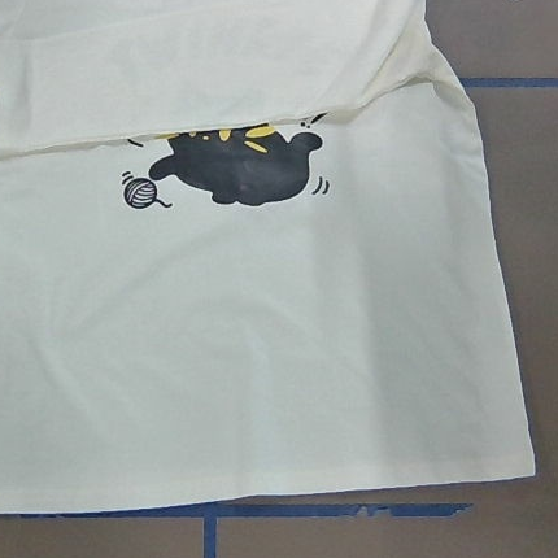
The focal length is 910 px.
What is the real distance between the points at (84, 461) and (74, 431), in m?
0.027
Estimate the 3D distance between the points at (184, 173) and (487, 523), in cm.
40.5
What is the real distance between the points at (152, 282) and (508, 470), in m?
0.347
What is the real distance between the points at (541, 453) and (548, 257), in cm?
17.7
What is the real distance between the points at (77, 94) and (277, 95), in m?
0.196
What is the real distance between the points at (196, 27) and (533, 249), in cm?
39.3
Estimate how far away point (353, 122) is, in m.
0.884
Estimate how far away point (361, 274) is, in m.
0.828
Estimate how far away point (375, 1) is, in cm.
92.4
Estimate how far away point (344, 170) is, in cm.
86.4
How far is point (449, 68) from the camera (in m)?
0.888
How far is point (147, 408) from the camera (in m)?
0.785
